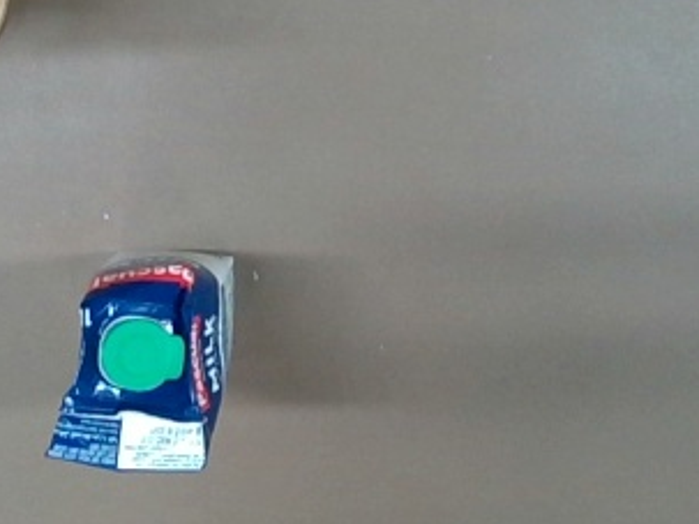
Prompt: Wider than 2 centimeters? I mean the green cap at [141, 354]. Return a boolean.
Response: True

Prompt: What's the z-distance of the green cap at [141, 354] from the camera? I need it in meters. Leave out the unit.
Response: 0.383

